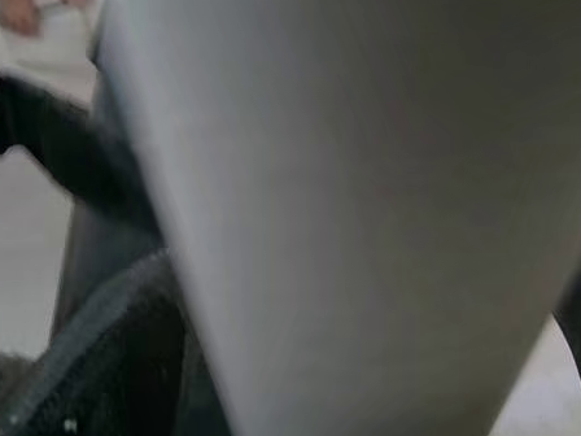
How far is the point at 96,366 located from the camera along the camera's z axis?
6.5 centimetres

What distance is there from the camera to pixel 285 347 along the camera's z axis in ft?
0.211

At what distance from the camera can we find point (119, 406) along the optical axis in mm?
68

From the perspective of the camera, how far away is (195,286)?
7.4cm

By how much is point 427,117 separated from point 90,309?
2.01 inches

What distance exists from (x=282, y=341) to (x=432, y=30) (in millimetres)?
39

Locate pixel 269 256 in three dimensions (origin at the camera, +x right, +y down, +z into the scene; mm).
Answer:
(-2, 4, 57)

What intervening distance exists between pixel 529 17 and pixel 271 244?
0.110ft

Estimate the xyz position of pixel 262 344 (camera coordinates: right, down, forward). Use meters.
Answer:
(-0.003, 0.016, 0.067)

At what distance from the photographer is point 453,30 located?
0.151 feet

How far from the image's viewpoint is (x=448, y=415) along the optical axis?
6.9 cm

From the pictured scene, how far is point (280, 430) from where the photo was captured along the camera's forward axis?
7.5 centimetres

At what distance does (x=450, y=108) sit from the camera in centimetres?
4.9

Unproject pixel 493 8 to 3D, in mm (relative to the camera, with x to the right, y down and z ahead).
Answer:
(18, -19, 45)

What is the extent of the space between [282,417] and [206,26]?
5.1 centimetres

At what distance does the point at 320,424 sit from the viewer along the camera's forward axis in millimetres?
69
